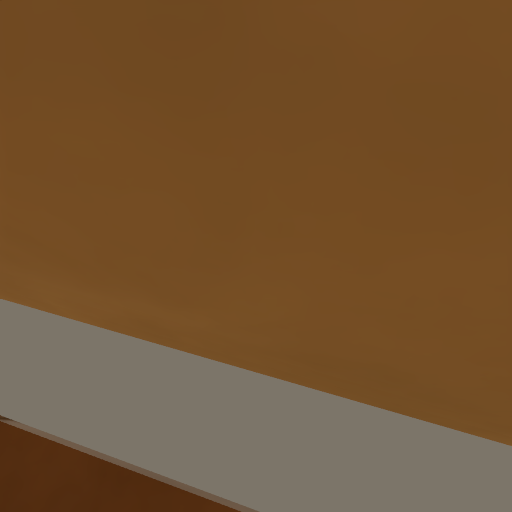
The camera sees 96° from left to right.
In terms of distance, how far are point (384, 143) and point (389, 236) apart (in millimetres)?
60

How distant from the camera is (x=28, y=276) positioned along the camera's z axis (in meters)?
0.385

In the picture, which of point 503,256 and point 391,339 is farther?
point 391,339

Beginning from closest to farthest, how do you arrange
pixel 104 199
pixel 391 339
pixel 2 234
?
1. pixel 104 199
2. pixel 391 339
3. pixel 2 234

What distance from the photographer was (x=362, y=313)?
21.5cm

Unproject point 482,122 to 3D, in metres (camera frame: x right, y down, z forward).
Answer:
(0.090, -0.053, 0.091)

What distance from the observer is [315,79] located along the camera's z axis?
9.4cm

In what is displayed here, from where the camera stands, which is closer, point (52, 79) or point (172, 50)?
point (172, 50)

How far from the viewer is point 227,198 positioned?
0.152m

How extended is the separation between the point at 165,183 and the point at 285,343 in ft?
0.853

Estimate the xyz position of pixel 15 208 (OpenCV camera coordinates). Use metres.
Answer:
(-0.241, -0.048, 0.230)

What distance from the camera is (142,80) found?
0.111 meters

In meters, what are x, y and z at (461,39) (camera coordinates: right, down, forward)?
(0.068, -0.072, 0.076)

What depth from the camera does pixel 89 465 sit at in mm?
390

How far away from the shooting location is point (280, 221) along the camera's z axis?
156 mm

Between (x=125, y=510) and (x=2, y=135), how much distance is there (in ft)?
1.712

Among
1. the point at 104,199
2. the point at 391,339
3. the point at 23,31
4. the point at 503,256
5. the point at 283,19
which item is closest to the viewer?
the point at 283,19

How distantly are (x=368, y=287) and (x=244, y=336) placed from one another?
21.3 centimetres

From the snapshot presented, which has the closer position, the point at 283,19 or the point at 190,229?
the point at 283,19

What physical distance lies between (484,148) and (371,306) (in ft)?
0.458

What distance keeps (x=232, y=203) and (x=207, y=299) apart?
0.157m

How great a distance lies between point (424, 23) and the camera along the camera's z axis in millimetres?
76

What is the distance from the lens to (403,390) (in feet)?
1.132
